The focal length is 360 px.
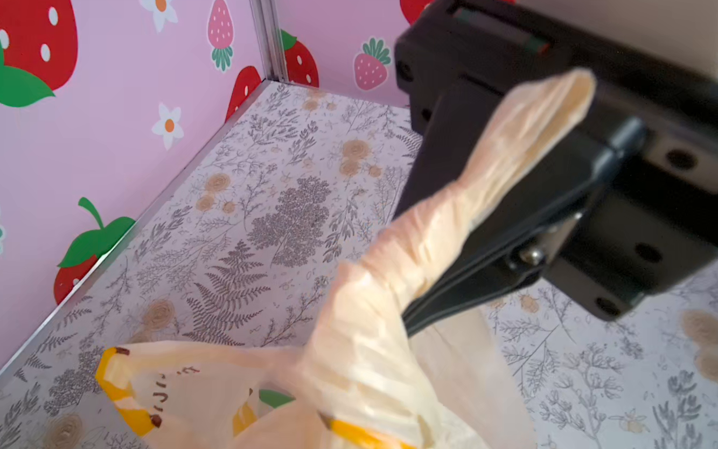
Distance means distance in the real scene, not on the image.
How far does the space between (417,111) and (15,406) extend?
0.50m

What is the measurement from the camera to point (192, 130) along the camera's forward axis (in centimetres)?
60.1

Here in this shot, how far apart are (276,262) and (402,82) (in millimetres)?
356

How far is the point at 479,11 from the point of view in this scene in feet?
0.40

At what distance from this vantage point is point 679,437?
1.121 ft

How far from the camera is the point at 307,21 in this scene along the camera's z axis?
27.09 inches

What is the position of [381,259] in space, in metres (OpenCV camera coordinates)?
(0.004, 0.008, 0.083)

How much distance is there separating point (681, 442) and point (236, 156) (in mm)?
617

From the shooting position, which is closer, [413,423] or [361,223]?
[413,423]

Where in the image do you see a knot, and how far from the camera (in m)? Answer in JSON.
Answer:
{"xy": [362, 358], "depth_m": 0.071}

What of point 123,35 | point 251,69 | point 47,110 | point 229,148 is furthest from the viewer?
point 251,69

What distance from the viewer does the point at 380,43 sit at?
0.66 meters

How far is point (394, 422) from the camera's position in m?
0.07

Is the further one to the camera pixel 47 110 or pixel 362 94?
pixel 362 94

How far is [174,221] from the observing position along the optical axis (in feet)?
1.64

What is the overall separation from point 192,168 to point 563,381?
566mm

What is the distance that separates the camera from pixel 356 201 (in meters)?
0.52

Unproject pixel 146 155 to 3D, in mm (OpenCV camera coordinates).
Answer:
(-323, -97, 524)
